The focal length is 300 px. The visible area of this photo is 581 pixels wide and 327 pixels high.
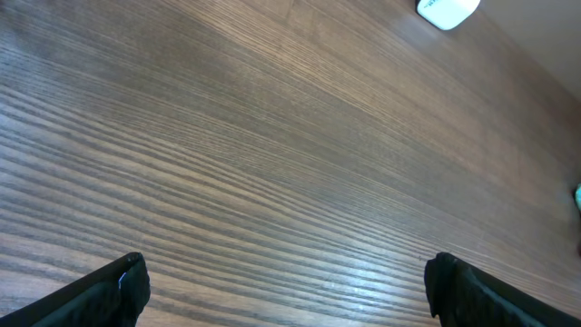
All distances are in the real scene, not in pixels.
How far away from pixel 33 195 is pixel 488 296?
0.234 metres

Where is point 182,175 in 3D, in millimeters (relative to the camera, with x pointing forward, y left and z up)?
(227, 84, -9)

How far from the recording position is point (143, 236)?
0.204m

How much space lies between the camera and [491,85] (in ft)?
1.781

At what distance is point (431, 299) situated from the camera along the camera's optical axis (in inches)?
3.80

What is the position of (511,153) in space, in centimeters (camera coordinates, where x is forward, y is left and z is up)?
(51.5, -38.9, 1.9)

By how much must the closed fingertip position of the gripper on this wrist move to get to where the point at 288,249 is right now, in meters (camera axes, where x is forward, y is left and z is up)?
(0.161, 0.002, -0.040)

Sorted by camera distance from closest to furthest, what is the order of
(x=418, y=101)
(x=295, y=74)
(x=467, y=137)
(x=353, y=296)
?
(x=353, y=296) → (x=295, y=74) → (x=418, y=101) → (x=467, y=137)

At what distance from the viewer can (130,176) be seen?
0.209 meters

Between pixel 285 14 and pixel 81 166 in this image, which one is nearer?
pixel 81 166

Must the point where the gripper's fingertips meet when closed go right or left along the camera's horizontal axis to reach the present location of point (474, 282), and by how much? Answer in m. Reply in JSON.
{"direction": "right", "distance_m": 0.048}

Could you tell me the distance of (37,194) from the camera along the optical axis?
181 millimetres

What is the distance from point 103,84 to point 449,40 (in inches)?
20.72

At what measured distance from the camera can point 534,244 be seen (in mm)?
474

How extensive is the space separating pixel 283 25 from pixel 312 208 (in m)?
0.198

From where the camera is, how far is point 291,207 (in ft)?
0.878

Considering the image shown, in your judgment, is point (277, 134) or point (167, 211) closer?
point (167, 211)

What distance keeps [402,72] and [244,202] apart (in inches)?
11.78

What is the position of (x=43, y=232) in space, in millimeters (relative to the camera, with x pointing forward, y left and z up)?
(178, 151, -41)

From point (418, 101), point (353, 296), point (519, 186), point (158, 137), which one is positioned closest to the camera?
point (158, 137)

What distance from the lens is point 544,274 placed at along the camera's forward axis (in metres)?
0.466

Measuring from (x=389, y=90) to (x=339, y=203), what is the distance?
180mm

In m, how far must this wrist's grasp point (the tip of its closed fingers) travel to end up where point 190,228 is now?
0.146

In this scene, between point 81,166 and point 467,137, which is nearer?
point 81,166

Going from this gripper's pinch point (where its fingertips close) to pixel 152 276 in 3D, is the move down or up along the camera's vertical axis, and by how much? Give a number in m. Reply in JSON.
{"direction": "down", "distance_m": 0.043}

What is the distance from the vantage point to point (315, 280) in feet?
0.860

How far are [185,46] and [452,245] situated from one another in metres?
0.377
